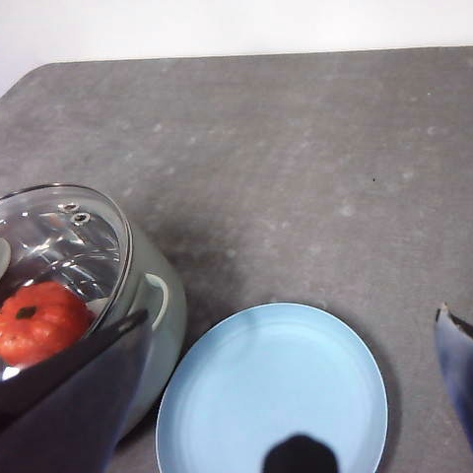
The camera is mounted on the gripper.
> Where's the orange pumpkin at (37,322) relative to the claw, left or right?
left
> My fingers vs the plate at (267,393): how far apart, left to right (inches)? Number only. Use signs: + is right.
-0.9
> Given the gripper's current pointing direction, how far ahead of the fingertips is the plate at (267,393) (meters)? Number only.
0.210
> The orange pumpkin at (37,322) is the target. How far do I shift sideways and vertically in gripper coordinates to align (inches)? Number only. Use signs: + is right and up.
(-8.6, -5.3)
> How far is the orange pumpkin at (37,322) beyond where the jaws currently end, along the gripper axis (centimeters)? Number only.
21.4
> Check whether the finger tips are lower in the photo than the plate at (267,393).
no
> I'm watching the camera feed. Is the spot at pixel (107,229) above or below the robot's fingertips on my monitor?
above
